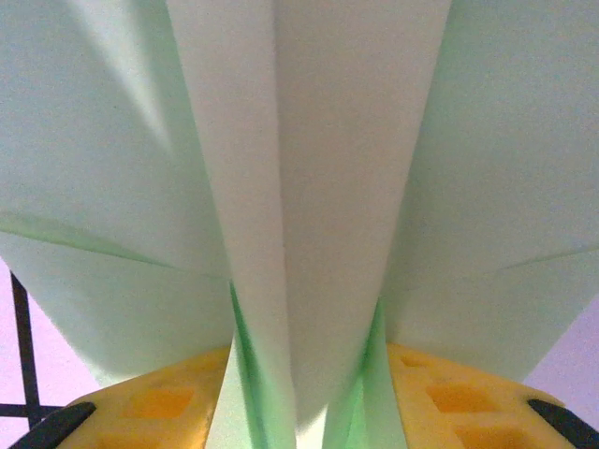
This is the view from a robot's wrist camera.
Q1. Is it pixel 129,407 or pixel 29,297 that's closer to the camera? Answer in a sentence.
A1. In this photo, of pixel 129,407 and pixel 29,297, the one closer to the camera is pixel 129,407.

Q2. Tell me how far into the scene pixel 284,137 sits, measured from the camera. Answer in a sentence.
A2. Along the camera's viewing axis, pixel 284,137 is 7.4 cm out.

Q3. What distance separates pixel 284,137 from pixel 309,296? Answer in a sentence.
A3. A straight line from pixel 284,137 to pixel 309,296 would be 3.5 cm long.

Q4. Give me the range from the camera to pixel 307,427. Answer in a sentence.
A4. From the viewpoint of this photo, pixel 307,427 is 9.3 cm away.

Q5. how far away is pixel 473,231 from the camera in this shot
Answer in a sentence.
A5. The distance between the camera and pixel 473,231 comes out to 8.7 cm.

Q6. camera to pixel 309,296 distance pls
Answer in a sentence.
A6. The picture puts pixel 309,296 at a depth of 8.3 cm.

